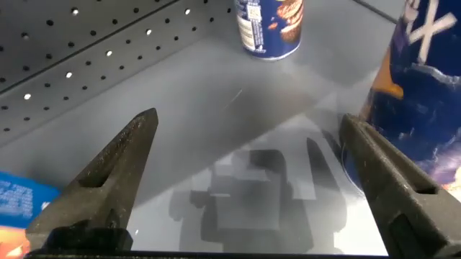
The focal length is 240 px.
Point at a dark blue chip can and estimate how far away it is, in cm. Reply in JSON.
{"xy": [269, 18], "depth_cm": 21.8}
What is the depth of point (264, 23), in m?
0.22
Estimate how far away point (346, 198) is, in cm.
18.2
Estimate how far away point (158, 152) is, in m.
0.23
